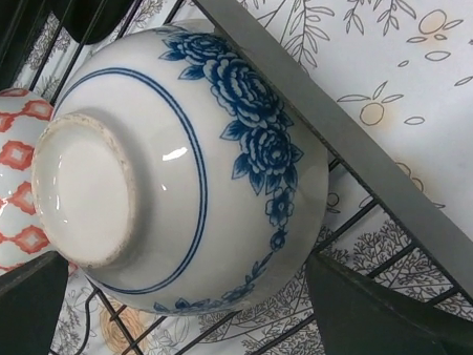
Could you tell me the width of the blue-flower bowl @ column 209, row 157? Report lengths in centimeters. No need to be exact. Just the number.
10
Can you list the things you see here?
Two bowls, a dark wire rack, gripper fingers, patterned surface
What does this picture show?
A white bowl with blue flowers rests in a dark wire rack next to a red-patterned bowl, with a plant-print surface behind them and dark gripper fingers at the edge.
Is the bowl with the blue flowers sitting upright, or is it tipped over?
It is tipped on its side, with its base showing.
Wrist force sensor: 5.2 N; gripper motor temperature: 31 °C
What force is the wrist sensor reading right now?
The wrist force sensor reads 5.2 N.
